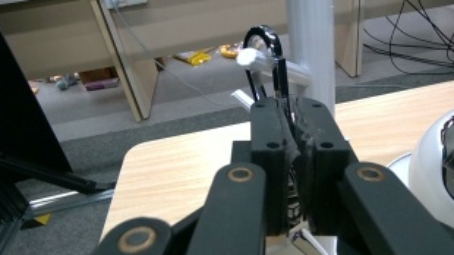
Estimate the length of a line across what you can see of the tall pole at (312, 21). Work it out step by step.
Actual size ≈ 1.9 cm
Edge pixels: (287, 22), (332, 21)
Apparent size = sqrt((332 - 287)^2 + (22 - 21)^2) = 45 px
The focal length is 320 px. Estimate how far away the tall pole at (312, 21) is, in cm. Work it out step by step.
Depth = focal length * actual size / apparent size = 320 * 1.9 / 45 = 13.5 cm
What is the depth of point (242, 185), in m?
0.067
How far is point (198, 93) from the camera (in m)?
1.902
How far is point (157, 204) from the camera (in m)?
0.337
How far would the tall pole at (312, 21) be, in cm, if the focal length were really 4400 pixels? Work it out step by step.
Depth = focal length * actual size / apparent size = 4400 * 1.9 / 45 = 185.8 cm
